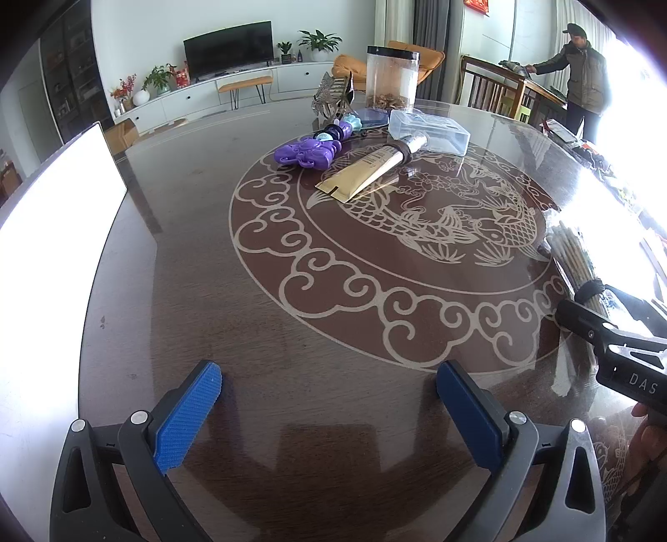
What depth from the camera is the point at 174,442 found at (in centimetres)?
6.3

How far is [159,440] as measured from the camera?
2.17 inches

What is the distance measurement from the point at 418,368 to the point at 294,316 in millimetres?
68

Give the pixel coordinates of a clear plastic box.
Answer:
[430, 131]

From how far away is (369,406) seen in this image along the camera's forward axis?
106 mm

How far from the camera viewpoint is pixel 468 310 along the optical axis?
133mm

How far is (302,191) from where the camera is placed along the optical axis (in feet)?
0.645

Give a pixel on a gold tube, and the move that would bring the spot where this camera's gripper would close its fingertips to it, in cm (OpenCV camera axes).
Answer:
(363,173), offset (3.0, -13.1, 6.4)

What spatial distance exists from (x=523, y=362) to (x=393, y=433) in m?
0.088

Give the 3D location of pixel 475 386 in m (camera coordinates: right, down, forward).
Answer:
(0.057, 0.037, 0.082)

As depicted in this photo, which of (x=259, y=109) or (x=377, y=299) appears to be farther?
(x=259, y=109)

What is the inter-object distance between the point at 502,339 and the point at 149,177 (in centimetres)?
38.0

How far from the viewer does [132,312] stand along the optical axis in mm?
134

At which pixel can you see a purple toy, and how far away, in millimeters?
(311,152), 200 millimeters

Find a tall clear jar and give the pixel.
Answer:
[392,79]

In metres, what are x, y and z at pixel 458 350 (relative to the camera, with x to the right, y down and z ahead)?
(0.069, 0.032, 0.120)

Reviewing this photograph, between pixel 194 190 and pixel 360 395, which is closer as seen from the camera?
pixel 360 395

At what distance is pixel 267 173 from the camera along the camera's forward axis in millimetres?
217

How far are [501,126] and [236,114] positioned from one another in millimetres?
556

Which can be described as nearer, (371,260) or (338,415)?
(338,415)

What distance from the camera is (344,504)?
8.0 cm
